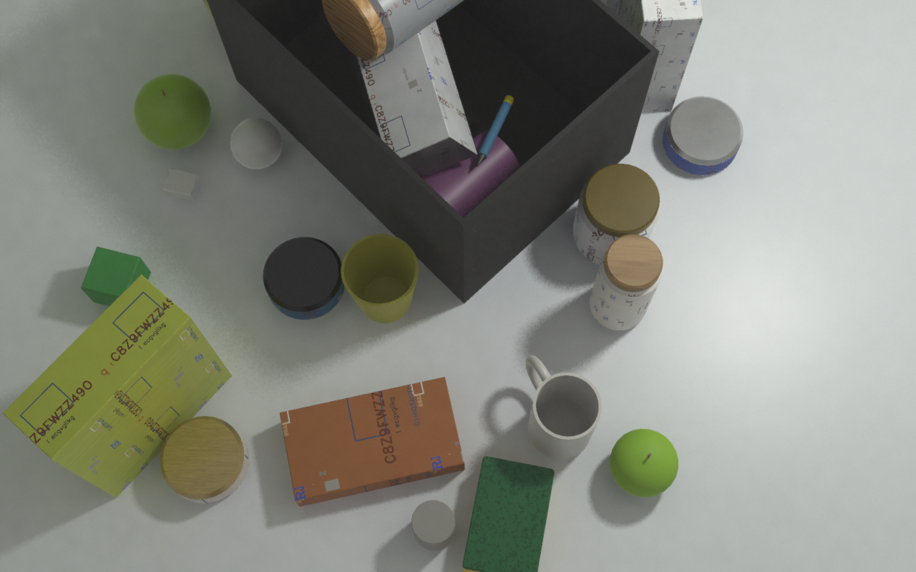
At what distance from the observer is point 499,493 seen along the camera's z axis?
1.18m

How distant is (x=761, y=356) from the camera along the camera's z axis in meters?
1.26

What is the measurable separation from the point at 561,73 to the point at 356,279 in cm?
32.7

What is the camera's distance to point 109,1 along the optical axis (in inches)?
55.71

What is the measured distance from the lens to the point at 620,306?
3.918 ft

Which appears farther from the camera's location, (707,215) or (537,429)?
(707,215)

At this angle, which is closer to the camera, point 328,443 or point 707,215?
point 328,443

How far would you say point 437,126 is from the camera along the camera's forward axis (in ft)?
3.83

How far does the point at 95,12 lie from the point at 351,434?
2.002ft

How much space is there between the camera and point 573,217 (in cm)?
131.7

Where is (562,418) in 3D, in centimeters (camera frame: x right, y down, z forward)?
(10.9, 13.8, 123.7)

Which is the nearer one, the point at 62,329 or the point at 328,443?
the point at 328,443

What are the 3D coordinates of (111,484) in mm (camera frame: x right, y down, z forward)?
(-344, 197, 1182)

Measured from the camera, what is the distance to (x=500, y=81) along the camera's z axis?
1372 mm

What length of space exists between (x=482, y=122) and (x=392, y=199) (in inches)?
7.91

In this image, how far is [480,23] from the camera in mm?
1398

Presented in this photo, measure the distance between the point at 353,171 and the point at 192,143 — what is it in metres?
0.20
